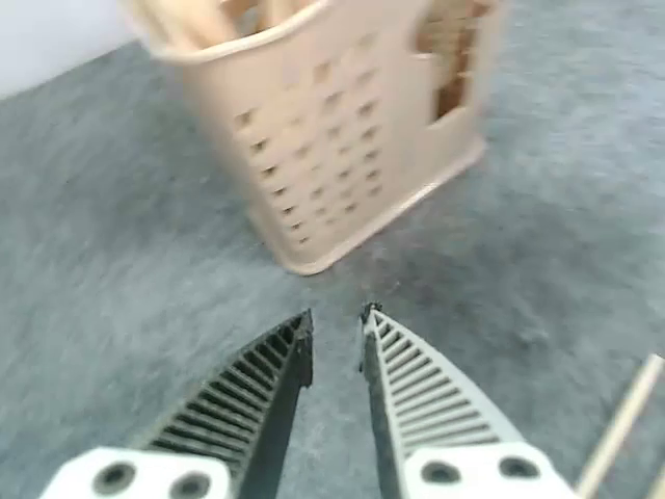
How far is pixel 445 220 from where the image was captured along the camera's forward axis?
0.269 m

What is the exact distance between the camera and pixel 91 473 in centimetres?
7.2

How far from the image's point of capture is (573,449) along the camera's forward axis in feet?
0.676

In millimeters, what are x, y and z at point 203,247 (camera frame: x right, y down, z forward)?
(-81, 0, 293)

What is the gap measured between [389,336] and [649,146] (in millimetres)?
235

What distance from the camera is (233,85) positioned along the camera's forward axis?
0.476 ft

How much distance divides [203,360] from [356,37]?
0.185 metres

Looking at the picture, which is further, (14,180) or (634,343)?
(14,180)

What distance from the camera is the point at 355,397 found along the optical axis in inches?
9.26

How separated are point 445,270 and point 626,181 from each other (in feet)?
0.360

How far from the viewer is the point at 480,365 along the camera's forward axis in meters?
0.229

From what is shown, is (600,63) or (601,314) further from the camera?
(600,63)

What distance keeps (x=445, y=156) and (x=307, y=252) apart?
0.311 feet

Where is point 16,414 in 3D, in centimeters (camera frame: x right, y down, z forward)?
(-18.1, 9.5, 26.9)

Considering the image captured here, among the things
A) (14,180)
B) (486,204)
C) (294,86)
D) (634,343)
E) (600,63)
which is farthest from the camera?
(14,180)

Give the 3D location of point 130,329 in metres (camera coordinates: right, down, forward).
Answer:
(-0.119, 0.048, 0.278)

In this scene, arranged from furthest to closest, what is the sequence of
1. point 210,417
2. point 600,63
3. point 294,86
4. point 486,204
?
1. point 600,63
2. point 486,204
3. point 294,86
4. point 210,417

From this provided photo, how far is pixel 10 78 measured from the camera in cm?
38.5

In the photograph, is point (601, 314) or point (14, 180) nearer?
point (601, 314)

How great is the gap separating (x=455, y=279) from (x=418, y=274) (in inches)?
0.78

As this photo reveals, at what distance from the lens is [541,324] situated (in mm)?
232

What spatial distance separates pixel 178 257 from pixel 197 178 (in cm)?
5.9

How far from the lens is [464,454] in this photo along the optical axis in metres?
0.076
